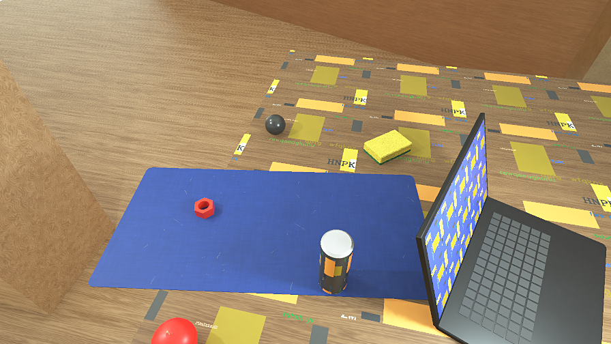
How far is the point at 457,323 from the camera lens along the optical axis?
0.569m

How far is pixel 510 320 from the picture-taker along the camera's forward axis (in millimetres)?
573

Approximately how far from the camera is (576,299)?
1.965 ft

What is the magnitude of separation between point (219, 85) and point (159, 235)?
2295 millimetres

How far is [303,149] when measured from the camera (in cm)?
89.7

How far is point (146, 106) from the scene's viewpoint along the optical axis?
2587mm

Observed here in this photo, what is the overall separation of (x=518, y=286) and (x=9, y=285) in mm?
1659

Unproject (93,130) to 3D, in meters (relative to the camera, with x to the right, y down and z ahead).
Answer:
(-1.491, -0.291, 2.375)

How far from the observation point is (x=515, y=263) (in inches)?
25.45

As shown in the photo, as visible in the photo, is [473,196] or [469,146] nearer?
[469,146]

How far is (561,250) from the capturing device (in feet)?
2.191

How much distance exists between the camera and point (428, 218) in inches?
18.92

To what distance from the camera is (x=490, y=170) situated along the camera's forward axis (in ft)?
2.765

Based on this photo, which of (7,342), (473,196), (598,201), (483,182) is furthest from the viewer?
(7,342)

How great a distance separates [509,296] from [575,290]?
5.01 inches

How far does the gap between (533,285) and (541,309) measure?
44 mm

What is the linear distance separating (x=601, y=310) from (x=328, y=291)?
47.4cm

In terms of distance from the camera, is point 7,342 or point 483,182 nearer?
point 483,182

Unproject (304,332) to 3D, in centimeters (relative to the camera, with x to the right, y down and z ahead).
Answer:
(-0.2, 27.1, 56.9)

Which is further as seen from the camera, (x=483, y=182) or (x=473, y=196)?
(x=483, y=182)

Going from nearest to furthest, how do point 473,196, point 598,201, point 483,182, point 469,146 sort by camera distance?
point 469,146
point 473,196
point 483,182
point 598,201

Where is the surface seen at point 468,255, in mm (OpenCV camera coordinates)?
(320, 163, 660)

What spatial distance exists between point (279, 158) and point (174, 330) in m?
0.470
